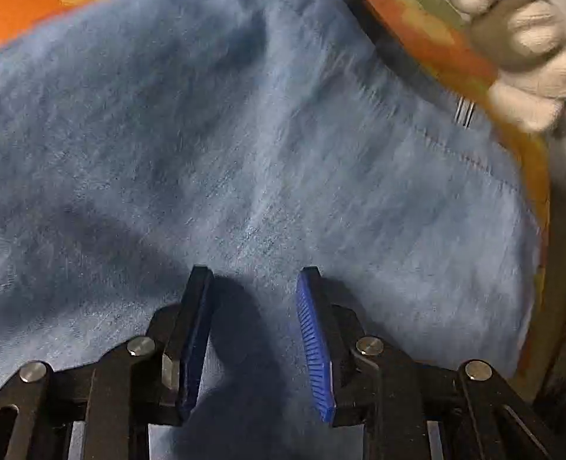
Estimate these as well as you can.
Q: depth from camera for the white knit glove located at <550, 52>
A: 121 mm
Q: How far away from the viewer does the spot at <65, 201> sit?
A: 102 mm
Q: what is distance of the spot at <226, 453> to the camera
A: 96 mm
Q: farther from camera: the spot at <284, 0> or the spot at <187, 263>?
A: the spot at <284, 0>
